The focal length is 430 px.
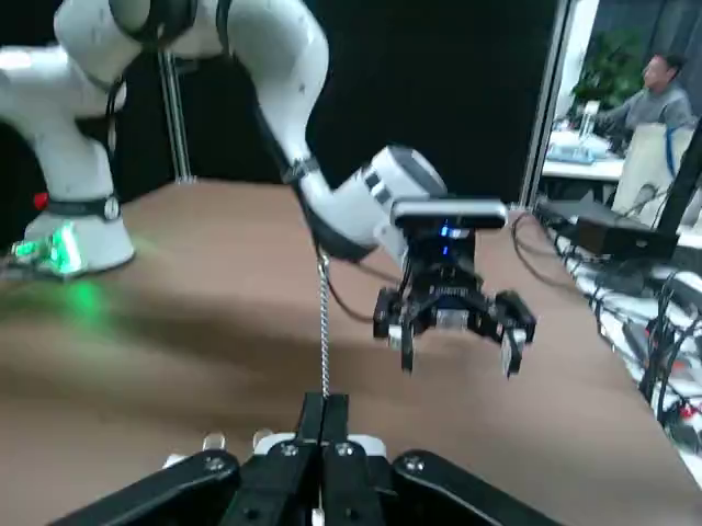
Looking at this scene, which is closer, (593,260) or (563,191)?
(593,260)

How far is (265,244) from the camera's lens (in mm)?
1030

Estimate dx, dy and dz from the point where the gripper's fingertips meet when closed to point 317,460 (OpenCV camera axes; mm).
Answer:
(-1, 0, -38)

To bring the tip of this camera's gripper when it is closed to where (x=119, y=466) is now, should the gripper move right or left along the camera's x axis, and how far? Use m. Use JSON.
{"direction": "left", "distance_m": 0.245}

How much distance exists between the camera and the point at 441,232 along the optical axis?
45.3cm

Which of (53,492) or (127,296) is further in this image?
(127,296)

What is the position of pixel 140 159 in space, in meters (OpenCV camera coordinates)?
(-0.674, -0.336, 1.345)

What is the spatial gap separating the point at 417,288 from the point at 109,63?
653 mm

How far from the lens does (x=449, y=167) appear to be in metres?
1.360

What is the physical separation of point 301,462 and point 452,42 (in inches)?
52.80

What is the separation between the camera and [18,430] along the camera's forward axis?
0.497 metres

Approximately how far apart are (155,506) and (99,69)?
83.5cm

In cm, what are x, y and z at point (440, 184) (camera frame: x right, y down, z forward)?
(10.7, -9.8, 51.8)

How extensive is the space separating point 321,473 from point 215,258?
2.948ft

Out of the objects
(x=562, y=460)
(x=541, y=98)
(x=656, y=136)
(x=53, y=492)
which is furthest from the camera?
(x=656, y=136)

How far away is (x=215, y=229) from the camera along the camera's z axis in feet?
3.643

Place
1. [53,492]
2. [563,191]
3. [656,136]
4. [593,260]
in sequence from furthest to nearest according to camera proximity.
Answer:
[563,191] → [656,136] → [593,260] → [53,492]

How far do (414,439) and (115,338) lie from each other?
1.593 feet

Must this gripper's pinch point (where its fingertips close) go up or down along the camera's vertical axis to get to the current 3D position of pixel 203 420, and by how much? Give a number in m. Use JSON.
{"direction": "down", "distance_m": 0.139}

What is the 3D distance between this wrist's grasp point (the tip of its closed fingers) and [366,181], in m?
0.395

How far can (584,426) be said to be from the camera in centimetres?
53.5

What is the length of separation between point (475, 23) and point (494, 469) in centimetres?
117.1

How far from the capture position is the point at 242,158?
149.3 cm

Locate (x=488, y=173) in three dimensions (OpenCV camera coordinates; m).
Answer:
(0.432, -0.290, 1.346)

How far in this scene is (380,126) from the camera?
4.424 feet

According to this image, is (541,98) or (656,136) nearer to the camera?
(541,98)

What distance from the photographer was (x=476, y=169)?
1.348 metres
